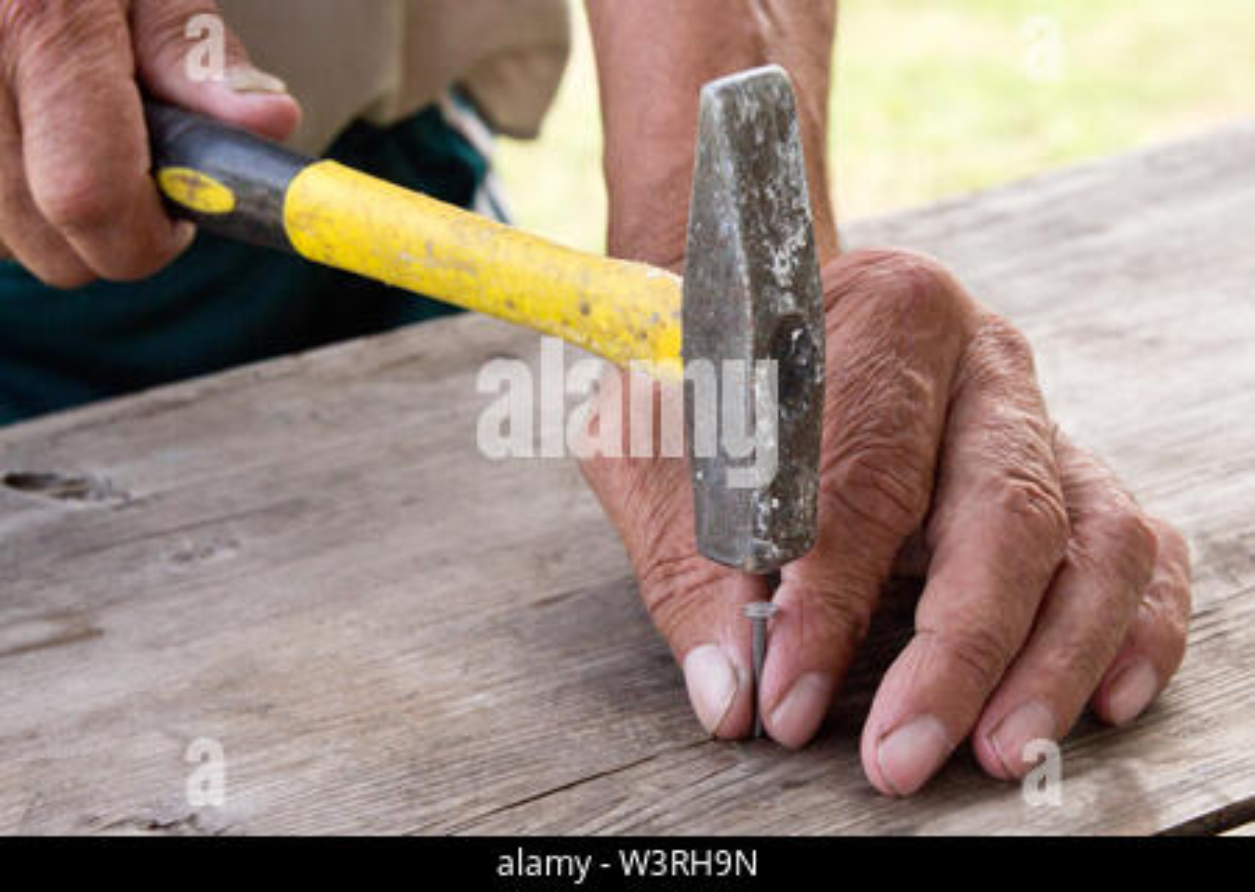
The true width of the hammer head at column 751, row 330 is 0.029 metres.
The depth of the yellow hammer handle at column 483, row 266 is 0.561 metres.
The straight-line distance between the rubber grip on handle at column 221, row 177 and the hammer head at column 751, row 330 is 0.172 metres.
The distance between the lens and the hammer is 0.545 metres.
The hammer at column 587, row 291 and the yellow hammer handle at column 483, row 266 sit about 0.029 metres from each other.
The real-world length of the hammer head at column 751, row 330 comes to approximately 0.102 metres.
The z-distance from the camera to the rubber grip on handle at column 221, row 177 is 0.614 metres.
